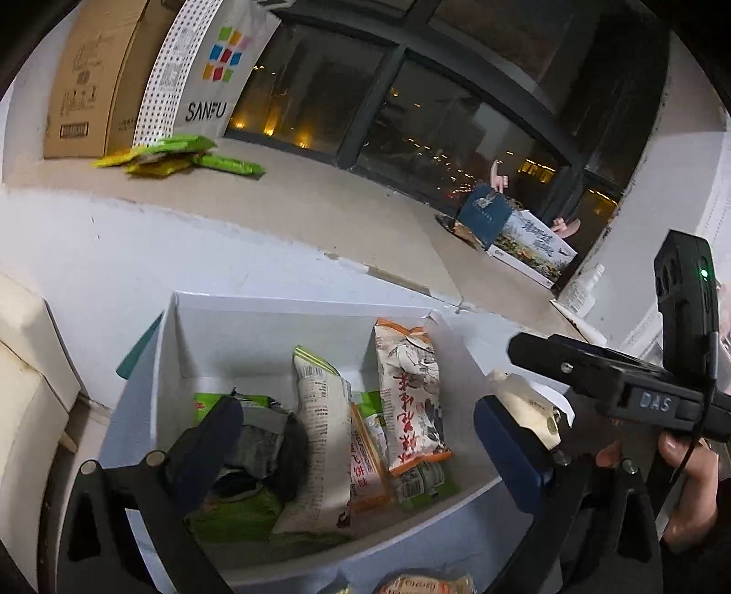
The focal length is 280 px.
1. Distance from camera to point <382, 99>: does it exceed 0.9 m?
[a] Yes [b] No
[b] No
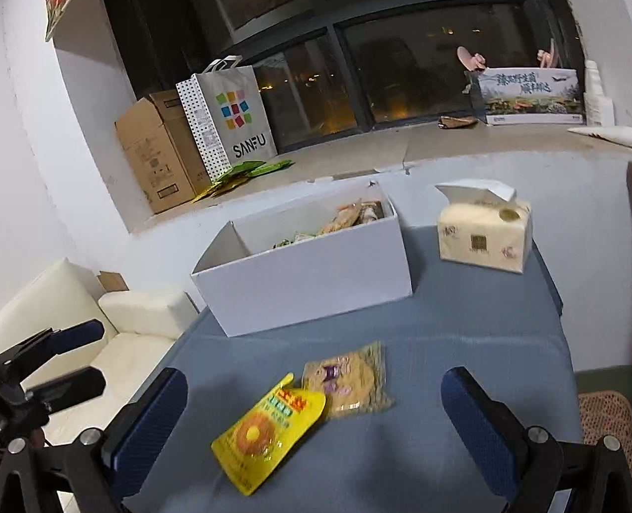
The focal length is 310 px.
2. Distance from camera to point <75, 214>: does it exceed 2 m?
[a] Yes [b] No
[b] No
